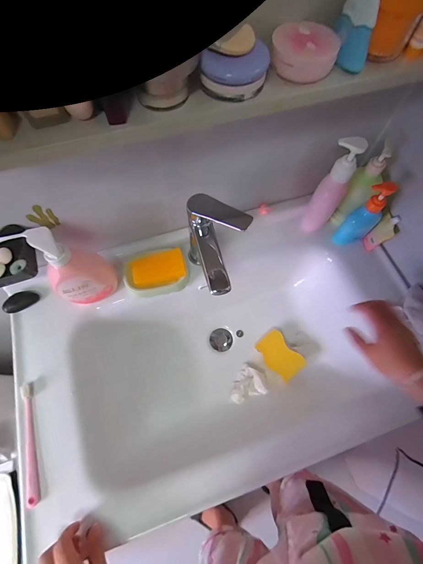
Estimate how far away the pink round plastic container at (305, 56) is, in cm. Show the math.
Opposite edges: (271, 45), (340, 45)
Actual size parallel to the image plane ~ 7.7 cm
Apparent size = 340 - 271 = 69 px
Focal length ~ 280 px
Depth = focal length * actual size / apparent size = 280 * 7.7 / 69 = 31.2 cm
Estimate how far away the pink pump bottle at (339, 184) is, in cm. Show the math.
Opposite edges: (356, 136), (310, 232)
Actual size parallel to the image plane ~ 21.1 cm
Apparent size = sqrt((356 - 310)**2 + (232 - 136)**2) = 106 px
Depth = focal length * actual size / apparent size = 280 * 21.1 / 106 = 55.7 cm
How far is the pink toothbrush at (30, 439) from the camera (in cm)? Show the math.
Opposite edges: (28, 383), (33, 507)
Actual size parallel to the image plane ~ 21.1 cm
Apparent size = sqrt((33 - 28)**2 + (507 - 383)**2) = 124 px
Depth = focal length * actual size / apparent size = 280 * 21.1 / 124 = 47.6 cm
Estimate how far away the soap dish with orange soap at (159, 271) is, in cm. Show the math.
Opposite edges: (123, 279), (187, 266)
Actual size parallel to the image plane ~ 13.3 cm
Apparent size = sqrt((187 - 123)**2 + (279 - 266)**2) = 65 px
Depth = focal length * actual size / apparent size = 280 * 13.3 / 65 = 57.3 cm
